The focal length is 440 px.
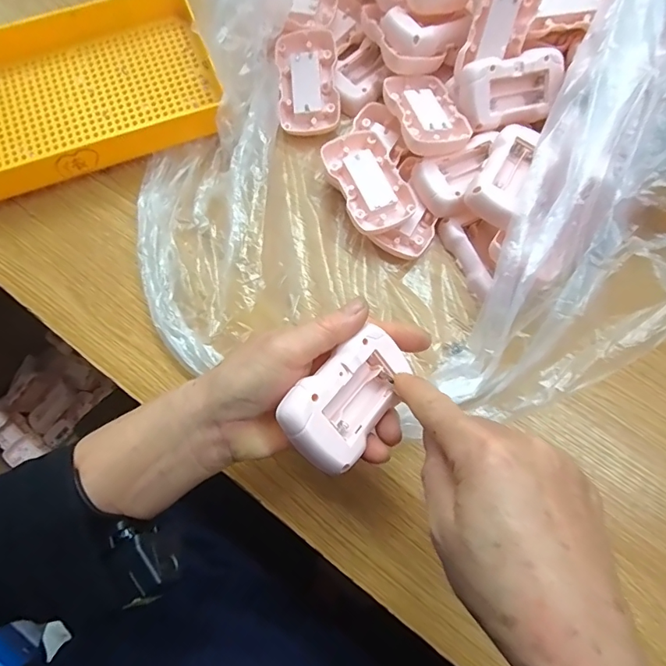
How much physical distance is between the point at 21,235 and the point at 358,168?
0.295 metres

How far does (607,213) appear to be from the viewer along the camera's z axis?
288 millimetres

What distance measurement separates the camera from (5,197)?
375 mm

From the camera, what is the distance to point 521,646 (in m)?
0.155

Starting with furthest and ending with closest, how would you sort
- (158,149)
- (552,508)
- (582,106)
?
(158,149) > (582,106) > (552,508)

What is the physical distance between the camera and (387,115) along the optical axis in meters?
0.396

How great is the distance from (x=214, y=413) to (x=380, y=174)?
0.785 feet

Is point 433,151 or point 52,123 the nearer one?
point 433,151

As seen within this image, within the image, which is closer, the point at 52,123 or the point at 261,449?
the point at 261,449

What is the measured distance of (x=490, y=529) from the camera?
0.170 metres

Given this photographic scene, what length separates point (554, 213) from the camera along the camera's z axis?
1.020 feet

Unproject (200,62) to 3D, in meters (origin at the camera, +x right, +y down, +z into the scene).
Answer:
(-0.126, -0.256, 0.414)

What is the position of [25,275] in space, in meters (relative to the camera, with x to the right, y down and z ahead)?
(-0.261, -0.049, 0.370)

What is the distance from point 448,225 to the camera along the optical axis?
0.365 metres

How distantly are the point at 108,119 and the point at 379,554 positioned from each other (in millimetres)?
430

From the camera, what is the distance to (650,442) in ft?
1.105

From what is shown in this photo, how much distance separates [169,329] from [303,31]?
0.291 meters

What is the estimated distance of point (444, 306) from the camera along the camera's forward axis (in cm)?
35.9

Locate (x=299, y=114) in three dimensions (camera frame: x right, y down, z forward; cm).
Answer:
(-3.0, -19.7, 39.4)

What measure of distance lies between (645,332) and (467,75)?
0.789 feet

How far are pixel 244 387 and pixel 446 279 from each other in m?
0.204

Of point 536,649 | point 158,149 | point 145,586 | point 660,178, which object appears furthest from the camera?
point 158,149
